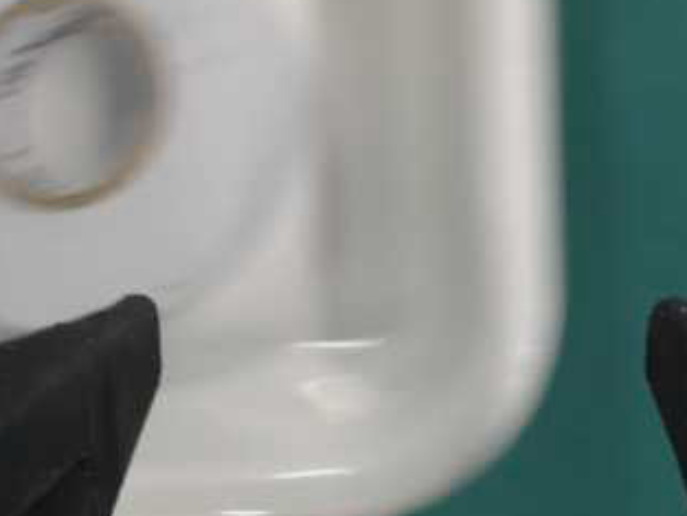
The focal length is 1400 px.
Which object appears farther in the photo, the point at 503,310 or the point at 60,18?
the point at 60,18

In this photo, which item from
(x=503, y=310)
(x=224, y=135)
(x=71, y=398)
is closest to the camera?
(x=71, y=398)

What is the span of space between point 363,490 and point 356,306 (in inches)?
1.88

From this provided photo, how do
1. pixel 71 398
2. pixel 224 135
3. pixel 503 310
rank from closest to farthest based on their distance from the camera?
pixel 71 398
pixel 503 310
pixel 224 135

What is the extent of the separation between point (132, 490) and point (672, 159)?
0.102 meters

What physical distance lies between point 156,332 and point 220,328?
74mm

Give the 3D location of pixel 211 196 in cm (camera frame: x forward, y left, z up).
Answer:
(22.3, 2.1, 1.0)

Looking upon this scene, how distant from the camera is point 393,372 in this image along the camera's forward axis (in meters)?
0.221

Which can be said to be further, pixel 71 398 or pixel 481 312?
pixel 481 312

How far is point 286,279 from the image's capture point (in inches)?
9.39

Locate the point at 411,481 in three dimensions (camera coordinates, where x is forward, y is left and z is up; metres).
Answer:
(0.195, -0.010, -0.031)

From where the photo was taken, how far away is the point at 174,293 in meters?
0.225

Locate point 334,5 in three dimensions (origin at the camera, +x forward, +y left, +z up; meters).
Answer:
(0.240, 0.001, 0.043)

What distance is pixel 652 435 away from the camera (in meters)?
0.227

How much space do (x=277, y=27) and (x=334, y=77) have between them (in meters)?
0.017

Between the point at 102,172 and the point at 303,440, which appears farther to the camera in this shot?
the point at 102,172

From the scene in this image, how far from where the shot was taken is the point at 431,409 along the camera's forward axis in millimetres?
197

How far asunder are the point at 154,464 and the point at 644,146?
0.095 metres

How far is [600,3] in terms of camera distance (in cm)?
23.3

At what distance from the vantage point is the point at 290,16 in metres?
0.241

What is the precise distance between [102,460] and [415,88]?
105mm

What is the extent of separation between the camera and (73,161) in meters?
0.243

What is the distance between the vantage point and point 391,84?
9.33 inches
